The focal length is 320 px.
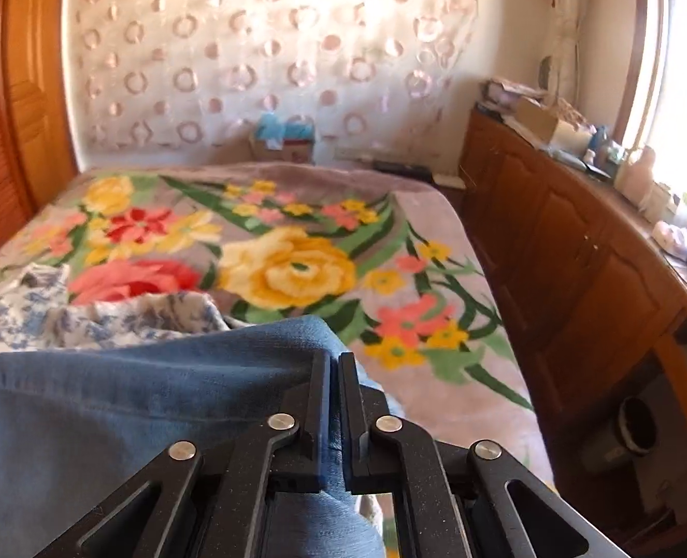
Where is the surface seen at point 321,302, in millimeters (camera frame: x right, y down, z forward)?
(-43, 47, 630)

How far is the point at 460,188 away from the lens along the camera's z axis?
5.541 feet

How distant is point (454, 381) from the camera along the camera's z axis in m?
0.519

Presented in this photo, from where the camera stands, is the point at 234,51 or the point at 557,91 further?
the point at 234,51

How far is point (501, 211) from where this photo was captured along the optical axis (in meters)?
1.362

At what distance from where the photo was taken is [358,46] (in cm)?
129.4

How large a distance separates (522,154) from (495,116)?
36.2 centimetres

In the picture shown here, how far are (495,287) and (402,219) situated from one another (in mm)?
778

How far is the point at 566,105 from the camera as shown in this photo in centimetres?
103.7

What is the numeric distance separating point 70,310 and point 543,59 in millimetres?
2331

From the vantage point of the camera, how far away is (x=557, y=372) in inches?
36.38

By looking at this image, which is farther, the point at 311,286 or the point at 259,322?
the point at 311,286

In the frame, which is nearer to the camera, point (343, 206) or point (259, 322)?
point (259, 322)

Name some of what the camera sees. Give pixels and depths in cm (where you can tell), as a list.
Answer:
- jeans [81, 426]
- bed [444, 224]: 92.7 cm
- blue-and-white print cloth [97, 317]: 47.0 cm

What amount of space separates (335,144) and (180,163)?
921 millimetres

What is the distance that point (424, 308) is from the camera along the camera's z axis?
65.0 cm

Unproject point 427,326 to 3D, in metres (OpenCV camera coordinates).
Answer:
(0.167, 0.094, 0.613)

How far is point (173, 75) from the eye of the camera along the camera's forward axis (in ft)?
4.174
